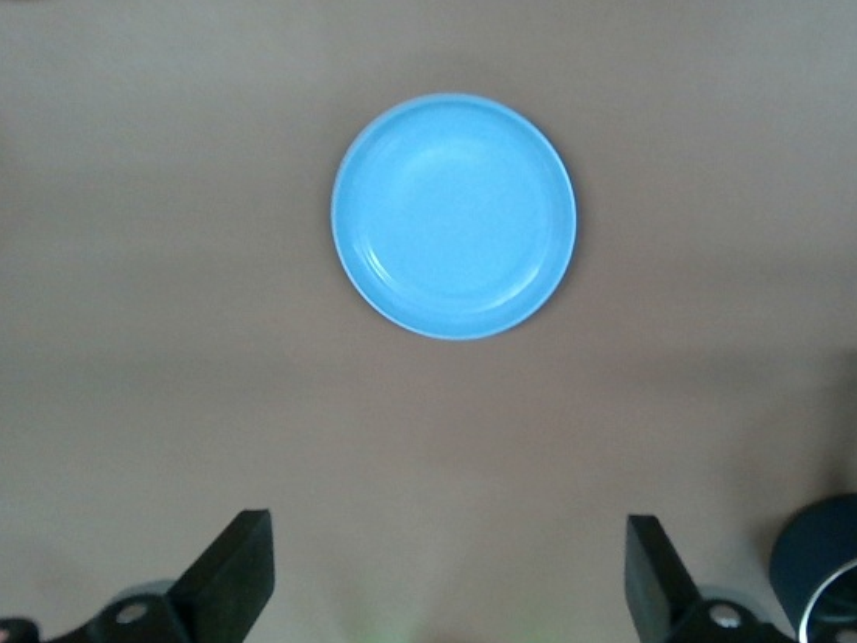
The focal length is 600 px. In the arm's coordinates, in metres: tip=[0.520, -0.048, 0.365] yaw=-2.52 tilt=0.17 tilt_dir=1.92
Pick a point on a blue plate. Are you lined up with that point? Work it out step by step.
Blue plate: pixel (454, 210)
Going straight down, the gripper lands at: (496, 263)
Error right in the image: about -0.035 m
Error up in the image: about 0.046 m
Image right, in the arm's axes = (cos(yaw), sin(yaw)) = (cos(-2.52), sin(-2.52)) = (-0.813, -0.582)
Image up, in the arm's axes = (-sin(yaw), cos(yaw)) = (0.582, -0.813)
Move = error right * image right + error up * image up = -0.035 * (-0.813, -0.582) + 0.046 * (0.582, -0.813) = (0.055, -0.017) m
Target = tip + move = (0.520, -0.048) + (0.055, -0.017) = (0.575, -0.065) m
Length of the move = sqrt(0.055^2 + (-0.017)^2) = 0.058 m
Lined up (within 0.02 m)? 0.058 >= 0.02, so no
